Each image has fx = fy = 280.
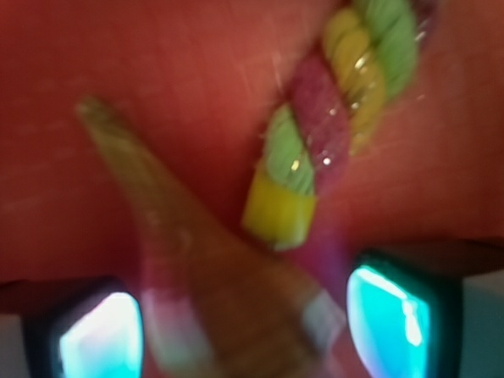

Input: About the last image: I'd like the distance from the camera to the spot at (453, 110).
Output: Roughly 6.8 centimetres from the viewpoint.
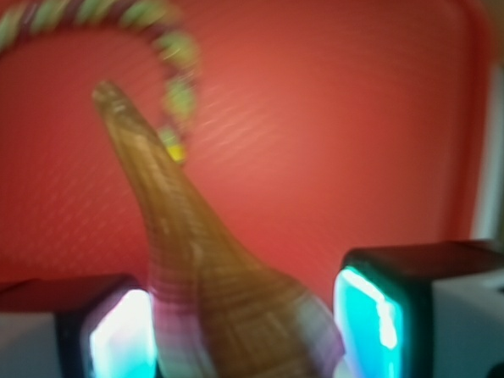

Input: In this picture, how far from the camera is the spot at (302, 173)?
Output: The spot at (302, 173) sits about 19.2 centimetres away.
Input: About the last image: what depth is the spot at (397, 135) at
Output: Approximately 20.4 centimetres.
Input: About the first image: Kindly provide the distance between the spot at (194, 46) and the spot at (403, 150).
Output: About 5.6 centimetres.
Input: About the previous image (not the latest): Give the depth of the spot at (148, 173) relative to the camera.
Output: It's about 6.3 centimetres away.
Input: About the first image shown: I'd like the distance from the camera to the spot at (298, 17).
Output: About 6.4 centimetres.
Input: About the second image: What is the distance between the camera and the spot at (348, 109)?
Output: About 19.6 centimetres from the camera.
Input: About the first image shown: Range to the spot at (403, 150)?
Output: 6.9 centimetres, roughly.
